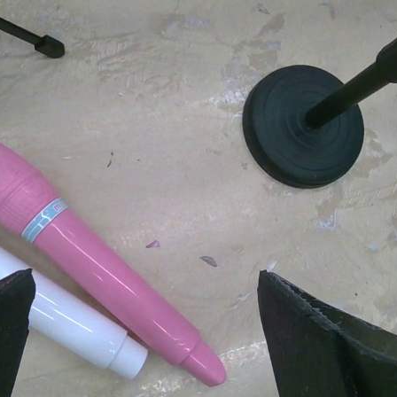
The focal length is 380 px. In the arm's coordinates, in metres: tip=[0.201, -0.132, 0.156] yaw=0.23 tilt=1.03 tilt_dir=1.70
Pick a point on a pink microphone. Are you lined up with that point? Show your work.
Pink microphone: pixel (87, 257)
Going straight down, the gripper lands at: (125, 281)
Offset right in the picture ≈ -0.026 m
Offset up in the picture ≈ 0.016 m
Picture right, in the arm's axes = (cos(yaw), sin(yaw)) = (cos(0.23), sin(0.23)) = (0.974, 0.228)
Picture up, in the arm's axes = (-sin(yaw), cos(yaw)) = (-0.228, 0.974)
Move = offset right * picture right + offset up * picture up = -0.026 * (0.974, 0.228) + 0.016 * (-0.228, 0.974) = (-0.029, 0.010) m
New position = tip + move = (0.201, -0.132) + (-0.029, 0.010) = (0.172, -0.122) m
Length of the move = sqrt((-0.029)^2 + 0.010^2) = 0.031 m
Lined up (within 0.02 m)? 0.031 >= 0.02, so no
